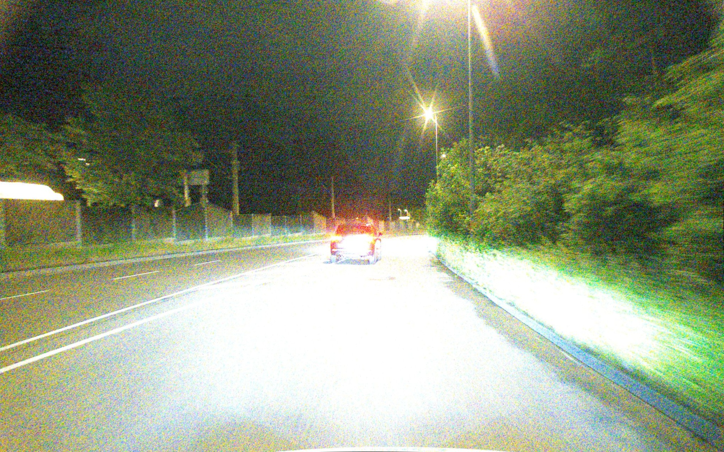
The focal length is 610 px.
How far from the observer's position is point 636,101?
41.5ft

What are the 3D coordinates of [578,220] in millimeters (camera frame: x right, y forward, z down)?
(3687, 10677, -28)

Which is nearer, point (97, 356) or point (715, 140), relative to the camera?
point (715, 140)

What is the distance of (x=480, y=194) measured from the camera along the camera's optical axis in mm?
21108

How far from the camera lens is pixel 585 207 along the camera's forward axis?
9.96 metres

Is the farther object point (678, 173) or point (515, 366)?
point (515, 366)

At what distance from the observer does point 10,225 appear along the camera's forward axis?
2008 cm

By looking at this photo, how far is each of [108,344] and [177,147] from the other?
21.6 m

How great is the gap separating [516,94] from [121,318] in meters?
49.9

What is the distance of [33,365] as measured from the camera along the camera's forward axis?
667cm

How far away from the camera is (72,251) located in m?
21.5

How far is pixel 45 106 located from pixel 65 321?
69.1m

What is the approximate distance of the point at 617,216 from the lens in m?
9.51

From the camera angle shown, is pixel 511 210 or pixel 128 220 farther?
pixel 128 220

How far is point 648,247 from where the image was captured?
8618 mm

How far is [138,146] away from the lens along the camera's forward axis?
26.3m

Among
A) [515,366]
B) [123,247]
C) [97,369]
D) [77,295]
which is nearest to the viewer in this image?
[97,369]

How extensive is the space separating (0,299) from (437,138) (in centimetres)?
4632

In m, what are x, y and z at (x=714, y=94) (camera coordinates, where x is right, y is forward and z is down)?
(2.94, 5.17, -1.03)

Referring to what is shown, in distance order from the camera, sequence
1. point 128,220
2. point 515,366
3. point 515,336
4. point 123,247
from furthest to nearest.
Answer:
1. point 128,220
2. point 123,247
3. point 515,336
4. point 515,366

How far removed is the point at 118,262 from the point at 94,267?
5.57ft

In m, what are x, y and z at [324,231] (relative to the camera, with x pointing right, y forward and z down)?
(-4.42, 62.20, 0.90)

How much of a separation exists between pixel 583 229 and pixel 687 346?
5853mm
